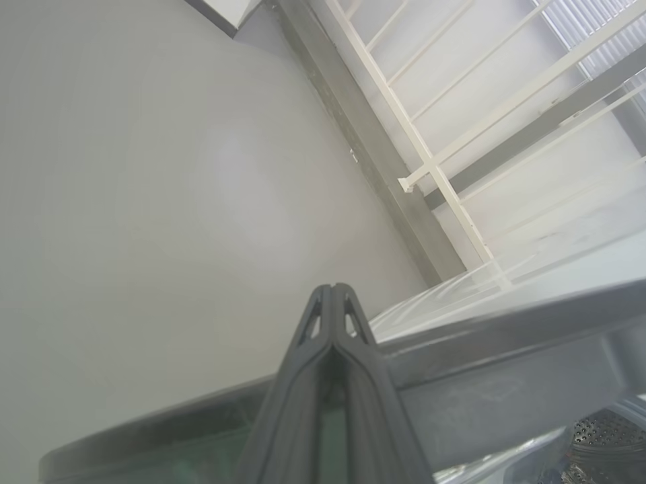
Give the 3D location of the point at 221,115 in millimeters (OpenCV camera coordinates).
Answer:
(-288, -363, 950)

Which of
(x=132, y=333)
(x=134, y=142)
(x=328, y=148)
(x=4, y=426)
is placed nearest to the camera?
(x=4, y=426)

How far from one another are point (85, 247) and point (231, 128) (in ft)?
1.672

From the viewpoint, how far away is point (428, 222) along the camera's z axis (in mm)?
1044

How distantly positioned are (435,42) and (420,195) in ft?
1.508

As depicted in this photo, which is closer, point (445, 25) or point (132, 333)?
point (132, 333)

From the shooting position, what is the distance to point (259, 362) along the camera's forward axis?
69.1 cm

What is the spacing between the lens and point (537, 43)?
2.439 ft

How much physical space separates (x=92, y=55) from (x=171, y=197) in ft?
1.372

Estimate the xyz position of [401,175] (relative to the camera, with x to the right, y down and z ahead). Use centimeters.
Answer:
(27.5, -23.2, 112.6)

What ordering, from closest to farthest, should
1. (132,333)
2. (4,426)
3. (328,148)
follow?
(4,426) < (132,333) < (328,148)

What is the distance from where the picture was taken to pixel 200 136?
87.1 centimetres

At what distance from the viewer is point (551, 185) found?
2.670 feet

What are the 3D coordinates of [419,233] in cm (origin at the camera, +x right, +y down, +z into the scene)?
(30.1, -2.5, 100.2)

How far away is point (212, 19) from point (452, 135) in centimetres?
88.7

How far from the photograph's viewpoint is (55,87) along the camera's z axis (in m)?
0.699

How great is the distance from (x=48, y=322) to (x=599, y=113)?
3.827 ft

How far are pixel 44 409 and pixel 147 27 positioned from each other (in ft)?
3.236

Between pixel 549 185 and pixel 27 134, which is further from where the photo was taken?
pixel 549 185

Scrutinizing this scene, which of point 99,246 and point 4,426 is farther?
point 99,246

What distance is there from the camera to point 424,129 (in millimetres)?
1001

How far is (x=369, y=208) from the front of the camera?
117.4cm

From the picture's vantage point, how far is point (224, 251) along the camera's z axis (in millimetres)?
761
